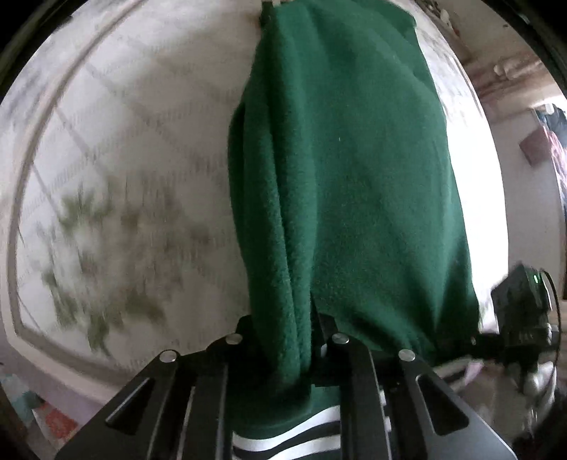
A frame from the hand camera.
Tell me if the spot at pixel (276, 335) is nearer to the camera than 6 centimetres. nope
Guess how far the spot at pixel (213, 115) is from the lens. 12.7 centimetres
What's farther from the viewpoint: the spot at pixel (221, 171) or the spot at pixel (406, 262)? the spot at pixel (406, 262)
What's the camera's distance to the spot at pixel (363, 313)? 14.9 centimetres
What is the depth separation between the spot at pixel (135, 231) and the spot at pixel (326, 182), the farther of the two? 3.2 centimetres
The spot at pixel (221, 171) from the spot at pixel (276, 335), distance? 10.2 centimetres
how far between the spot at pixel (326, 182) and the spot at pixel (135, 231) 13.0 centimetres
